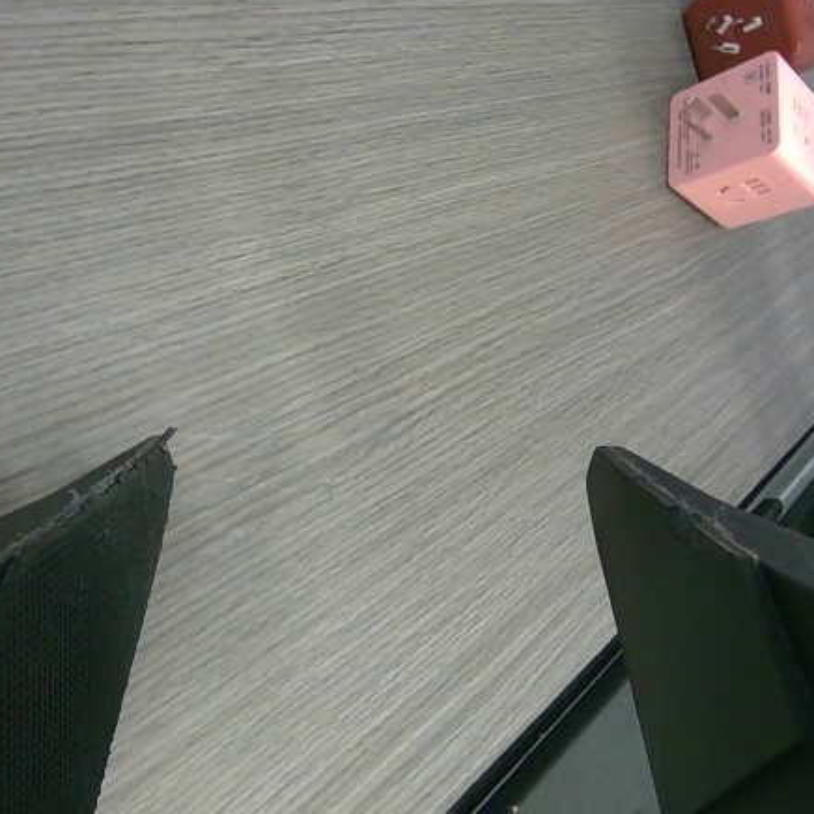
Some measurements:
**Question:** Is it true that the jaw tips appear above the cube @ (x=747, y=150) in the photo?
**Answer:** No.

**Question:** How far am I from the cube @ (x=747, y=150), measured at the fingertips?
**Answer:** 29.8 cm.

